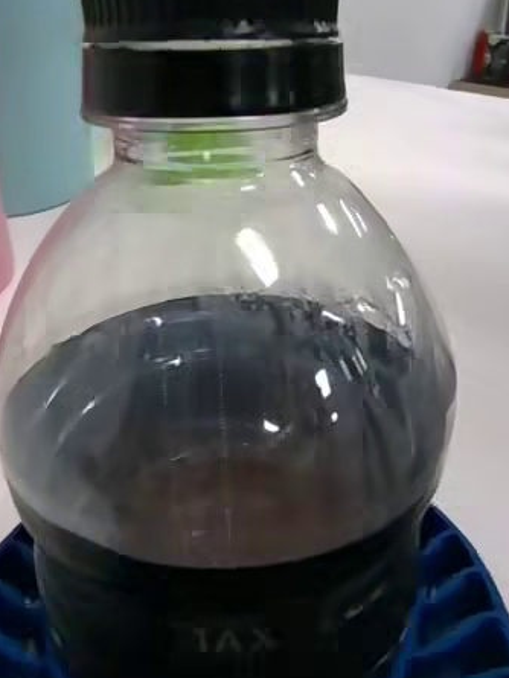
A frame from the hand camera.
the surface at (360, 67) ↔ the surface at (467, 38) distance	21.2 in
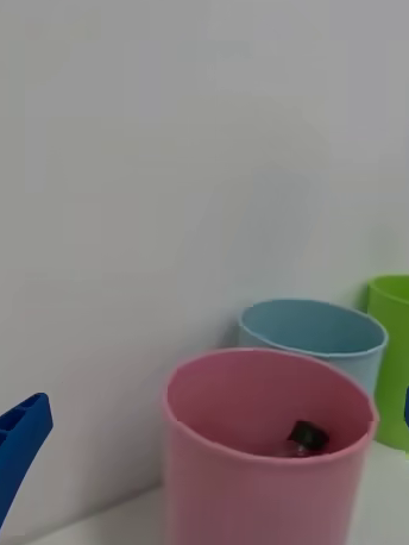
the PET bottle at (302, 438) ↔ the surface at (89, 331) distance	8.7 in
